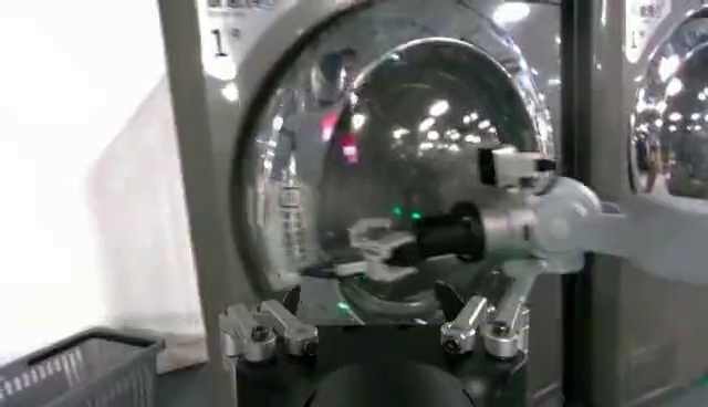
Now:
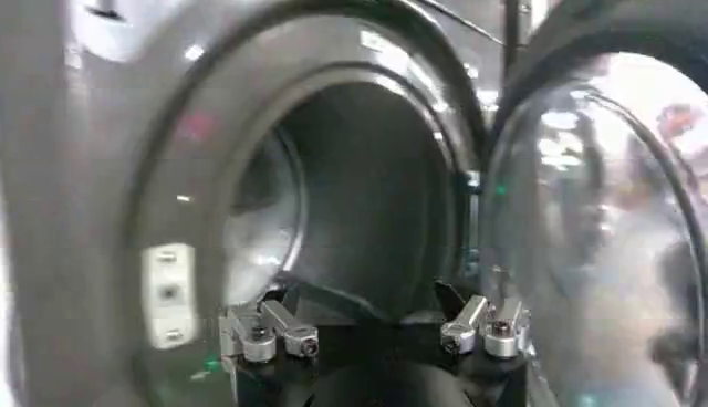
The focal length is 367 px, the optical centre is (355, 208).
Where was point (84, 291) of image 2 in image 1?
[221, 215]
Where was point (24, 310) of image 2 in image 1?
[197, 223]
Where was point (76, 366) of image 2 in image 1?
[220, 255]
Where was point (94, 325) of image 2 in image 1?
[227, 234]
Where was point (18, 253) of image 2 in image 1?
[192, 194]
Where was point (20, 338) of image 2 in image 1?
[196, 237]
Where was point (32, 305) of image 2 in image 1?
[200, 221]
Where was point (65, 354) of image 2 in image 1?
[215, 248]
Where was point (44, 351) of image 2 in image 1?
[206, 245]
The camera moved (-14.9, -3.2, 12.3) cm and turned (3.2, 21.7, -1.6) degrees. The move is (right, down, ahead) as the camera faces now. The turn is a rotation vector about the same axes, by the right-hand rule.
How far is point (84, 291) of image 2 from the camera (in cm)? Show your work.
In image 1: (221, 215)
Lens distortion: small
Without the rotation = (221, 215) rotated by (-3.2, -21.7, 1.6) degrees = (26, 233)
Shift in x = 26 - 84 = -58 px
Pixels from centre = 26 - 355 = -329 px
Depth = (focal length * move right - pixels from centre * move ahead) / shift = (367 * (-14.9) - (-329) * 12.3) / (-58) = (-5468.3 - (-4046.7)) / (-58) = -1421.6 / (-58) = 24.5 cm
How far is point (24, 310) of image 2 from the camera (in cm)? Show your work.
In image 1: (197, 223)
Lens distortion: small
Without the rotation = (197, 223) rotated by (-3.2, -21.7, 1.6) degrees = (-14, 243)
Shift in y = 243 - 310 = -67 px
Pixels from centre = 243 - 208 = 35 px
Depth = (focal length * move down - pixels from centre * move ahead) / shift = (367 * (-3.2) - 35 * 12.3) / (-67) = (-1174.4 - 430.5) / (-67) = -1604.9 / (-67) = 24.0 cm
